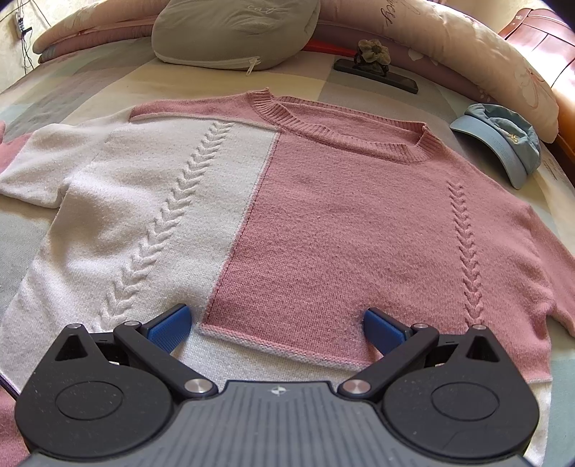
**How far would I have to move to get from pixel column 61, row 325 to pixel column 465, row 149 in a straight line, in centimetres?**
Around 46.8 centimetres, point to point.

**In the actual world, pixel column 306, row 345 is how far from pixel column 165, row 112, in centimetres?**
Best guess: 27.1 centimetres.

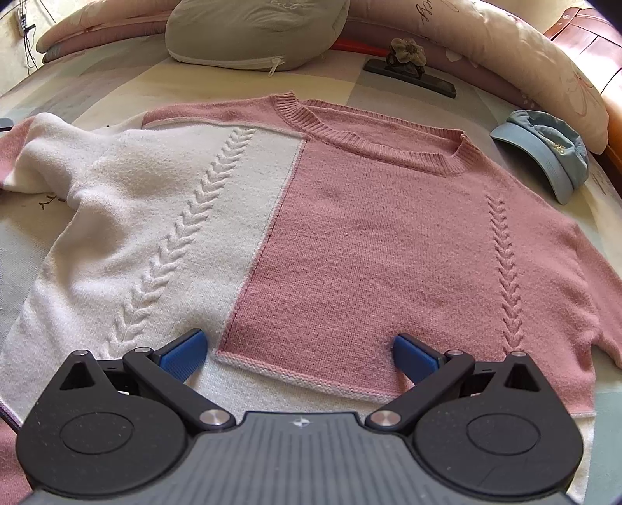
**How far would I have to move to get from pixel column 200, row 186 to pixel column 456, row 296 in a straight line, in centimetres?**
Around 19.2 centimetres, point to point.

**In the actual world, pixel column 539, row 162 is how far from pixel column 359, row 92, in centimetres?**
Best guess: 24.8 centimetres.

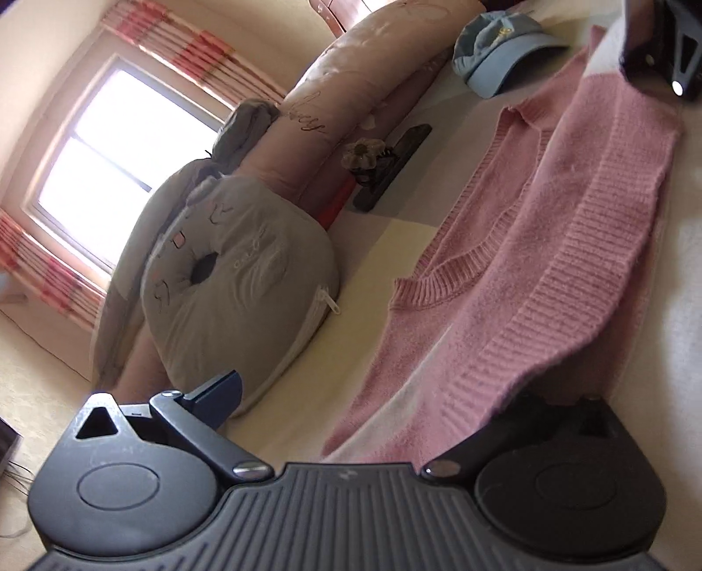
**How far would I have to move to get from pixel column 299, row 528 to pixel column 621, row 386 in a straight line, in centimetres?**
Around 12.1 centimetres, point to point.

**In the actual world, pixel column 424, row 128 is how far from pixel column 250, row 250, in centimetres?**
Best guess: 29.7 centimetres.

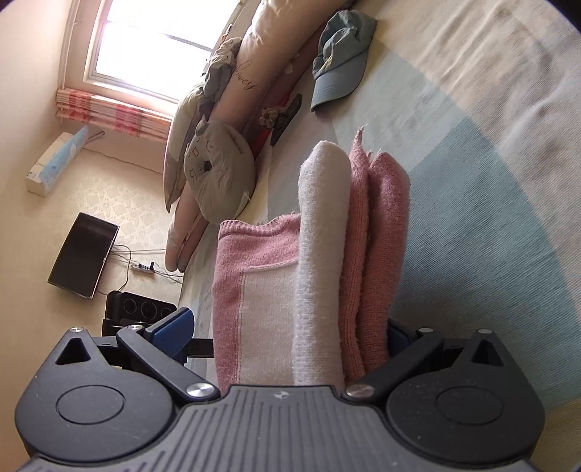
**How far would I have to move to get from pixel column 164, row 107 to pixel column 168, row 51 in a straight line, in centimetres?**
Around 63.0 centimetres, point to point.

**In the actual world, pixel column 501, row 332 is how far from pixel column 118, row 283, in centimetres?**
Best guess: 237.5 centimetres.

